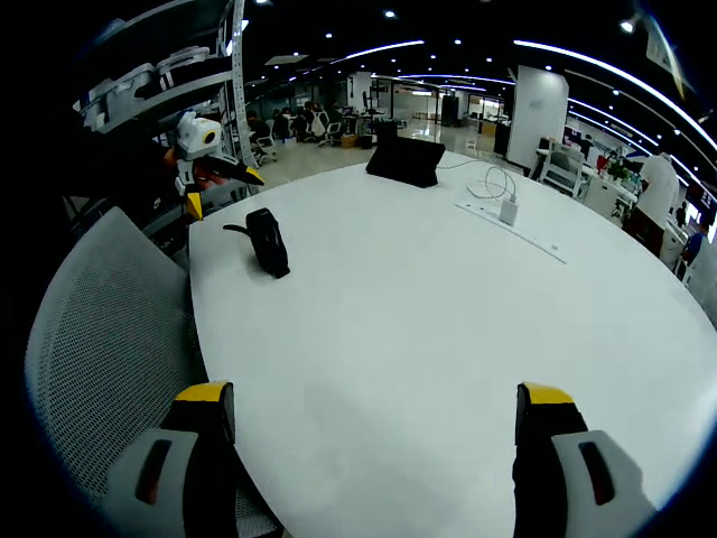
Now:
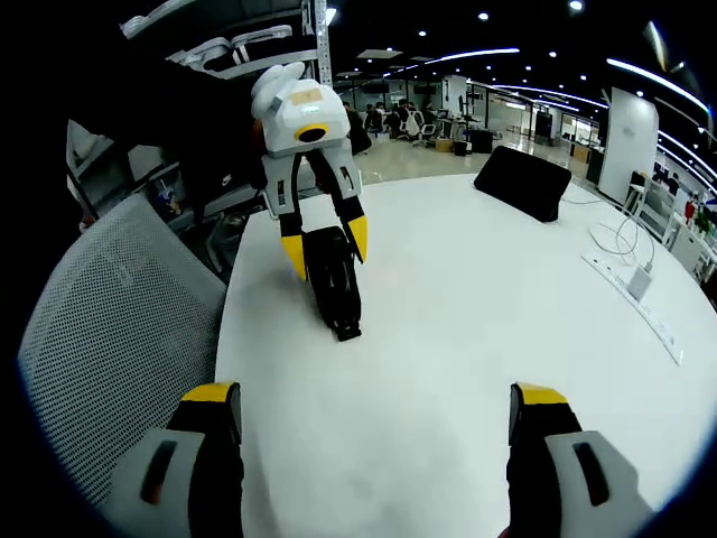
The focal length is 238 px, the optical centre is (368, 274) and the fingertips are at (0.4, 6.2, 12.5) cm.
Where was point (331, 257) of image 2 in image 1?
[263, 224]
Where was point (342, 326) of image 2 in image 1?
[278, 268]
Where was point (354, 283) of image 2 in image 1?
[280, 241]
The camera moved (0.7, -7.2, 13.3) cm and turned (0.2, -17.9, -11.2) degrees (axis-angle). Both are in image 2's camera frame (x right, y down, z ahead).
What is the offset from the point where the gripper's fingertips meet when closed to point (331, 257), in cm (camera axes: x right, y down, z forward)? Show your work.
Match in image 1: (263, 224)
Lens distortion: too large to triangulate
Estimated depth: about 21.2 cm
Right of the camera = (x - centre x) * depth / focal length = (331 - 368) * 21.2 / 238 = -3.3 cm
Down from the camera = (y - centre y) * depth / focal length = (257 - 274) * 21.2 / 238 = -1.5 cm
Offset = (right, down, depth) - fingertips = (-3.3, -1.5, 21.2) - (0.4, 6.2, 12.5) = (-3.7, -7.7, 8.7) cm
Would closing now pinch that exact spot? no
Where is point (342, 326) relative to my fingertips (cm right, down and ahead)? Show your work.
Match in image 1: (278, 268)
Lens distortion: small
Corrected for the turn = (278, 268) rotated by (-0.2, 17.9, 11.2) degrees = (358, 260)
Disparity in y = 260 - 326 = -66 px
Pixels from centre = 260 - 274 = -14 px
Depth = (focal length * move down - pixels from centre * move ahead) / disparity = (238 * (-7.2) - (-14) * 13.3) / (-66) = (-1713.6 - (-186.2)) / (-66) = -1527.4 / (-66) = 23.1 cm
Right of the camera = (x - centre x) * depth / focal length = (342 - 368) * 23.1 / 238 = -2.5 cm
Down from the camera = (y - centre y) * depth / focal length = (326 - 274) * 23.1 / 238 = 5.0 cm
Offset = (right, down, depth) - fingertips = (-2.5, 5.0, 23.1) - (0.4, 6.2, 12.5) = (-2.9, -1.2, 10.6) cm
Would closing now pinch that exact spot? no
